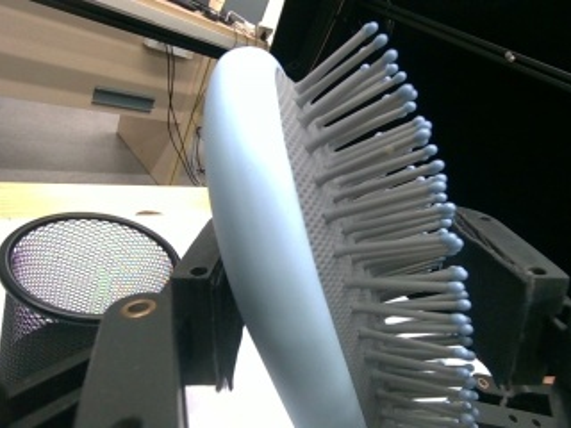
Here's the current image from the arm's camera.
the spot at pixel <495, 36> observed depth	106 centimeters.
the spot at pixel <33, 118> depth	183 centimeters.
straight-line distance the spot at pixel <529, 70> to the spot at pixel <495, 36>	15 centimeters.
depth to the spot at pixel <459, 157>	116 centimeters.
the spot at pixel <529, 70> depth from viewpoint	98 centimeters.
